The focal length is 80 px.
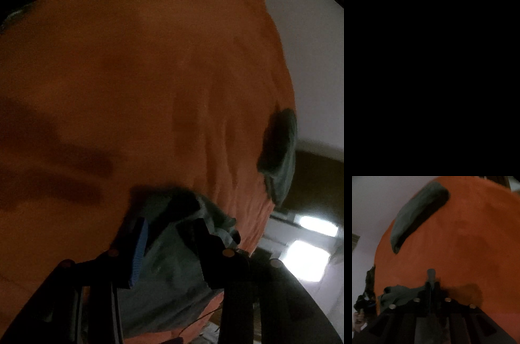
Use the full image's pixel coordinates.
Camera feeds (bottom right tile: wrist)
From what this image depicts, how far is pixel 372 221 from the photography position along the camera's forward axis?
737 millimetres

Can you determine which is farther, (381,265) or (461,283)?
(381,265)

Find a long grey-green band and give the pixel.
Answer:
(416, 214)

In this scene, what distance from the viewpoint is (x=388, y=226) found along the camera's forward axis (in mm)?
879

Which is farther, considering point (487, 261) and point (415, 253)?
point (415, 253)

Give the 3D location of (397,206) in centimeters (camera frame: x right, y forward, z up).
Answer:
(-44.2, 70.3, 63.7)

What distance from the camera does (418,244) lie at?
0.856 feet

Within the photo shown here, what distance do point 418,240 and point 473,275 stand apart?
210 mm

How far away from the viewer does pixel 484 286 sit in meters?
0.107

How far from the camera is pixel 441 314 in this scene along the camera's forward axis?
0.064m

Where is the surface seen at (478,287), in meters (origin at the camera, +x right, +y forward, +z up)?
(0.071, 0.113, -0.044)

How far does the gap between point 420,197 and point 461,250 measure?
0.287 meters

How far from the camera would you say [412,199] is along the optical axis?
30.7cm

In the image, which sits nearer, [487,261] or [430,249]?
[487,261]

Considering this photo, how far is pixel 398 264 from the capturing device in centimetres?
32.0

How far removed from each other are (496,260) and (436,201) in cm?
25.8

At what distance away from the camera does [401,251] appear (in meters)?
0.332

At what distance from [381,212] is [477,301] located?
1153 millimetres
